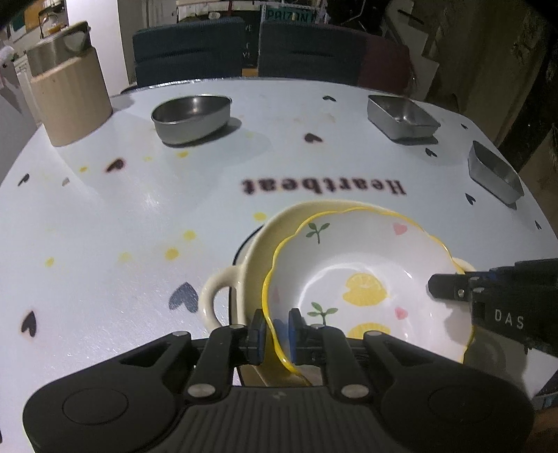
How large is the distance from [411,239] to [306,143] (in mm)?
237

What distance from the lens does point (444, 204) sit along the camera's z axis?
0.331 meters

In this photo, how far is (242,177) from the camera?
30.8 centimetres

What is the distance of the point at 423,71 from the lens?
165.0 cm

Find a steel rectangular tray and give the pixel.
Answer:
(401,117)

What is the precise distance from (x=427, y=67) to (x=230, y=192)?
2.517 m

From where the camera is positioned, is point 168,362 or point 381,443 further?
point 168,362

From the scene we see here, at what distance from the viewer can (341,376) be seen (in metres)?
0.066

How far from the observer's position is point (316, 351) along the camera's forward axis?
0.099 m

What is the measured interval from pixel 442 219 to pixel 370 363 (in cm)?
32.1

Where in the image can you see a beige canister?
(69,101)

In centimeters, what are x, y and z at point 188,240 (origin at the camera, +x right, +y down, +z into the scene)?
(-9.2, -1.5, 25.4)

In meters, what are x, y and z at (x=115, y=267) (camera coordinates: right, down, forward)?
(-0.166, 0.013, 0.229)

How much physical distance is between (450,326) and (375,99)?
43.0cm

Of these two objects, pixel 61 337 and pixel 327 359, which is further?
pixel 61 337

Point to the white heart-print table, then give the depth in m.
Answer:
[104, 227], 0.251 m

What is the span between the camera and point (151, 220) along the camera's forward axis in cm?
26.2

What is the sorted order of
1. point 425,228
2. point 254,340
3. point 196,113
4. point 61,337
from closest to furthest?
point 254,340
point 61,337
point 425,228
point 196,113

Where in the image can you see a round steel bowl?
(191, 117)

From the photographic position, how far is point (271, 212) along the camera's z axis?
11.17 inches

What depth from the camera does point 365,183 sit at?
0.329m
